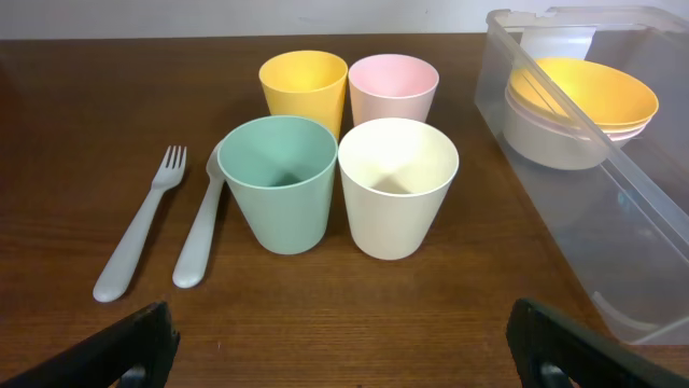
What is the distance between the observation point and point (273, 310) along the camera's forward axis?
24.1 centimetres

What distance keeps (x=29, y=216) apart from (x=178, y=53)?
1.066 ft

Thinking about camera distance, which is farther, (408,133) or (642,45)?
(642,45)

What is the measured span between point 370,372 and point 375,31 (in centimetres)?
51.7

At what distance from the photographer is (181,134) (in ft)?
1.260

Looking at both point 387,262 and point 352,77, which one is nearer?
point 387,262

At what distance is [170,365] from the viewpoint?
0.307 ft

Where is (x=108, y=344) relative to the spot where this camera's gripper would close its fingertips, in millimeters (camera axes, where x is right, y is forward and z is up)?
(-47, -25, 4)

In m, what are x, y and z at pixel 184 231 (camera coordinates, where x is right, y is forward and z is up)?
(-0.135, 0.290, -0.030)

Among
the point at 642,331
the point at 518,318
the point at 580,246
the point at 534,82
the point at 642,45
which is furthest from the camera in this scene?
the point at 642,45

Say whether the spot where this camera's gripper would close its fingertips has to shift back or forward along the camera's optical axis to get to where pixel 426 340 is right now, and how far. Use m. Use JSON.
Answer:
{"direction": "forward", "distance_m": 0.131}

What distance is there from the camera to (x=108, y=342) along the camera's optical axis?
70 millimetres

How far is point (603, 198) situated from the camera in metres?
0.215

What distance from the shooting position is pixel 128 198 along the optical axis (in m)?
0.316

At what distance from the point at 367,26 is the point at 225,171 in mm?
448

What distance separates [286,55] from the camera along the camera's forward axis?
32.2cm

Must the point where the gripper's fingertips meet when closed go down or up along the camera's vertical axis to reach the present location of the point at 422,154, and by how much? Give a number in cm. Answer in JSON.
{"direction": "up", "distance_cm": 6.3}

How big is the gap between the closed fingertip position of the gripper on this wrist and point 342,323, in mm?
148

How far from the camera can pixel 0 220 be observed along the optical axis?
29.9cm

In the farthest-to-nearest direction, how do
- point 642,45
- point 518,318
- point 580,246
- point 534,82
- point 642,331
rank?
point 642,45 → point 534,82 → point 580,246 → point 642,331 → point 518,318

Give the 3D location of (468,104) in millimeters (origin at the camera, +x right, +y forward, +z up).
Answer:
(148, 421, 110)

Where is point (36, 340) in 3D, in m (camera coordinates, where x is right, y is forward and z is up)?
(-0.204, 0.227, -0.095)

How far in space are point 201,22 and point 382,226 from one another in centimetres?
51.0

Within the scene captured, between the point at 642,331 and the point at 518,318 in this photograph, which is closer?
the point at 518,318

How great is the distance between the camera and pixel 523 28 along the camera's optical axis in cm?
35.6

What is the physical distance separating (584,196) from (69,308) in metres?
0.363

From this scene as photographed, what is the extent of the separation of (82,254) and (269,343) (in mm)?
173
